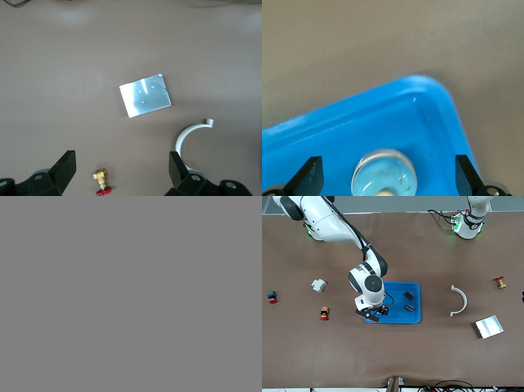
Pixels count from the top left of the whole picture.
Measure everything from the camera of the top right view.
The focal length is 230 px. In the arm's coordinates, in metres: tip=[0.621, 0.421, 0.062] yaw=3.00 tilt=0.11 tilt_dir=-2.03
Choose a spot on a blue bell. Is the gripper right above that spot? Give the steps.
Blue bell: at (385, 177)
Spot straight below the gripper: (390, 135)
Gap right in the picture ≈ -0.004 m
Gap up in the picture ≈ -0.028 m
Picture right, in the arm's axes = (cos(yaw), sin(yaw)) = (cos(3.00), sin(3.00)) = (-0.990, 0.141)
Picture up, in the arm's axes = (-sin(yaw), cos(yaw)) = (-0.141, -0.990)
Move = gap right × picture right + gap up × picture up = -0.004 × (-0.990, 0.141) + (-0.028) × (-0.141, -0.990) = (0.008, 0.027) m
New position = tip + move = (0.621, 0.421) + (0.008, 0.027) = (0.629, 0.448) m
Length of the move = √(0.008² + 0.027²) = 0.028 m
Lined up (within 0.02 m)? 0.028 ≥ 0.02, so no
